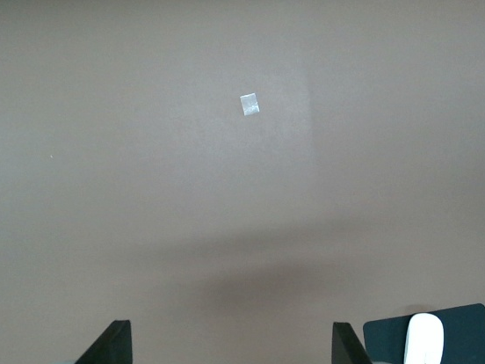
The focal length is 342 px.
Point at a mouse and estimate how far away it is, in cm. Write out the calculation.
Pixel: (425, 344)
Edges: (405, 343), (443, 348)
Size in the image = √((443 − 405)² + (348 − 343)²) = 38 px
Physical size ≈ 6.2 cm
Depth = focal length × physical size ÷ size in the image = 342 × 6.2 ÷ 38 = 55.8 cm
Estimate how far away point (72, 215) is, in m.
0.54
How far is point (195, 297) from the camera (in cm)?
56.0
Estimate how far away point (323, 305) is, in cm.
56.2
